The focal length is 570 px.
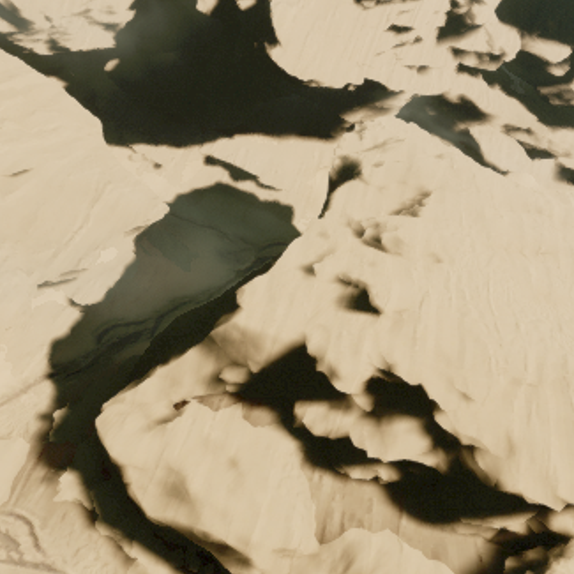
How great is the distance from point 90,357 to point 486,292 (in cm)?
2439

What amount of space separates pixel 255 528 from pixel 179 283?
28142mm

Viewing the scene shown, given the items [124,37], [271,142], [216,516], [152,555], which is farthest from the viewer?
[271,142]

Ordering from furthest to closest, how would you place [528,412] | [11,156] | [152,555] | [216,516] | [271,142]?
1. [271,142]
2. [11,156]
3. [152,555]
4. [216,516]
5. [528,412]

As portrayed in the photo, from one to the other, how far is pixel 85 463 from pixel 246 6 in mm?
38530

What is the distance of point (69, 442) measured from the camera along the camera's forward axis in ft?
103

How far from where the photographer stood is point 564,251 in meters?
31.4

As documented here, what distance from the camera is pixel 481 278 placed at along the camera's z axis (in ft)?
94.8

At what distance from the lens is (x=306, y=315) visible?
28339 mm

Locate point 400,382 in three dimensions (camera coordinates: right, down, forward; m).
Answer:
(5.14, 4.10, 25.36)

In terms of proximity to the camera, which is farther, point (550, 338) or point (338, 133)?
point (338, 133)

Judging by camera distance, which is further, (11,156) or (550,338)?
(11,156)

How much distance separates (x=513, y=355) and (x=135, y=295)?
2971 centimetres

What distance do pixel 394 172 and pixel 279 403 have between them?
55.3 feet

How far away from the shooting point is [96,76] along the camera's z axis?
6210 centimetres

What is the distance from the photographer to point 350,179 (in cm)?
3733

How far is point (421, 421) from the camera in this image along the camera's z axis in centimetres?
2474

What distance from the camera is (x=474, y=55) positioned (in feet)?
228

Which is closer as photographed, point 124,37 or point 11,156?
point 11,156

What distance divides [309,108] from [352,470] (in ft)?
168

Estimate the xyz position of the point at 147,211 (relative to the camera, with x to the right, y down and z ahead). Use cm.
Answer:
(-1018, -607, 4496)

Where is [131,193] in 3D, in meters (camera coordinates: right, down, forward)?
(-10.90, -7.09, 43.07)

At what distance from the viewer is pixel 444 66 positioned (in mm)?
66097
